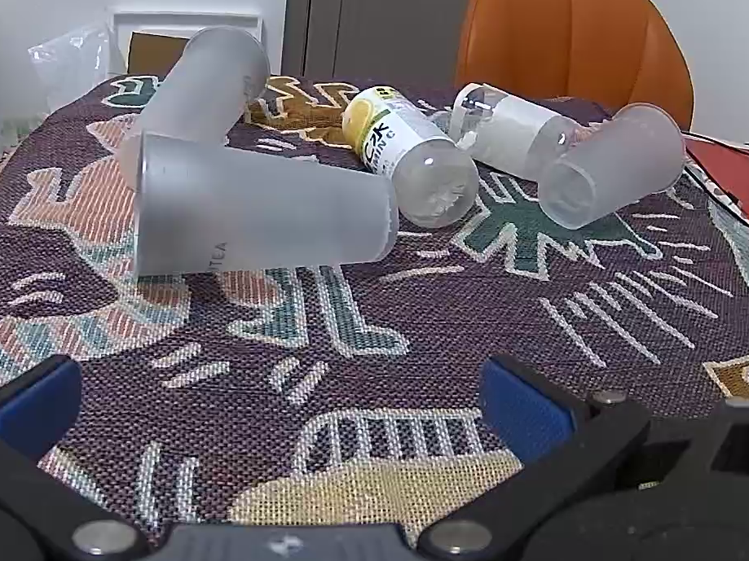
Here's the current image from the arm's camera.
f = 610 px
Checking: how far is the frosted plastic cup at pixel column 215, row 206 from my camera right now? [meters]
0.315
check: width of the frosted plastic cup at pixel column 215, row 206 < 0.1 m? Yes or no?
yes
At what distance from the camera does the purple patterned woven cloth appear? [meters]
0.284
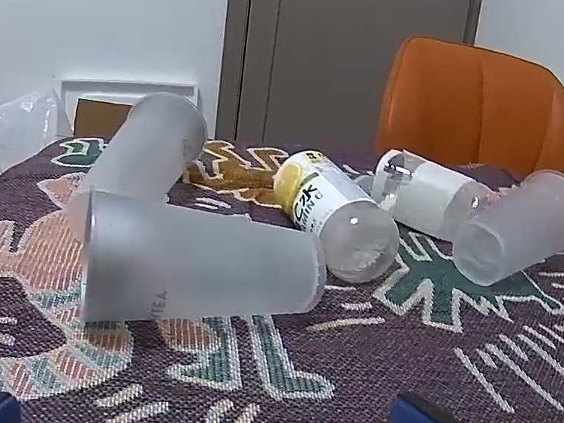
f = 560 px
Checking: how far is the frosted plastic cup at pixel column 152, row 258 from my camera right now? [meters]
0.313
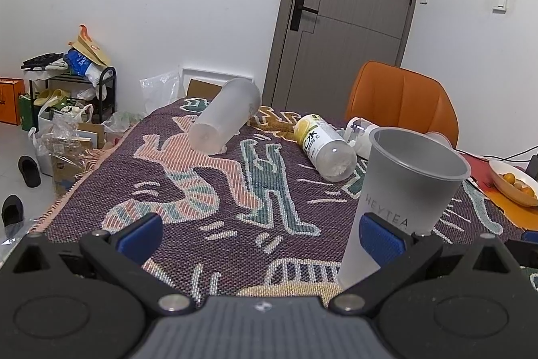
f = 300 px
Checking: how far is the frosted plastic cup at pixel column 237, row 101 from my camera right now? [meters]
0.519
